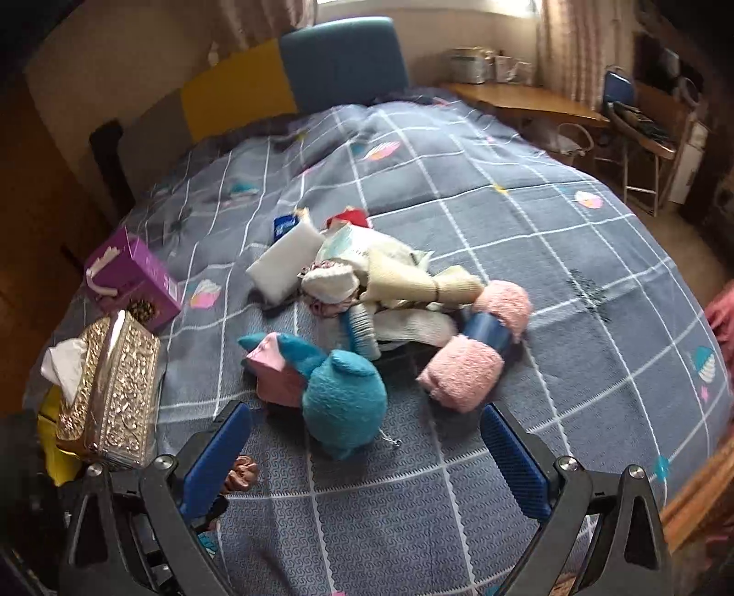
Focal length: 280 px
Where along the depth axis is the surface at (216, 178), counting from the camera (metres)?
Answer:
0.548 m.
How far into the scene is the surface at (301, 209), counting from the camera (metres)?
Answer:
0.377 m.
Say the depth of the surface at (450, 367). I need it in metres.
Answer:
0.198 m.
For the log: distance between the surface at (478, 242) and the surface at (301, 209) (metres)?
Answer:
0.246 m.
